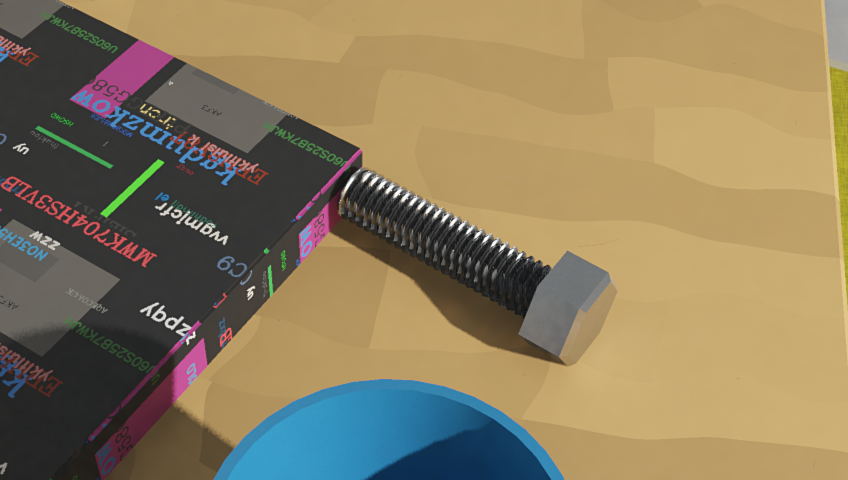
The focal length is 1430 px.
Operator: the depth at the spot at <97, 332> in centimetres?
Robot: 43.9 centimeters
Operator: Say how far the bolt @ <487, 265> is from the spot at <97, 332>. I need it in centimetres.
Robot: 12.5 centimeters
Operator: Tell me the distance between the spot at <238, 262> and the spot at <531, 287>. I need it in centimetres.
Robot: 9.4 centimeters
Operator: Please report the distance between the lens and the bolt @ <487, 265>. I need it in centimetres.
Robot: 46.4 centimeters
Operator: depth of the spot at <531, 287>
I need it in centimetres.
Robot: 45.8 centimeters
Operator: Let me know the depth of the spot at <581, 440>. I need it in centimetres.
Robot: 44.8 centimeters
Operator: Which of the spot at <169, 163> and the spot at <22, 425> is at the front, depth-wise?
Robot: The spot at <22, 425>
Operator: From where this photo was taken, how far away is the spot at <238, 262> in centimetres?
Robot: 45.9 centimeters
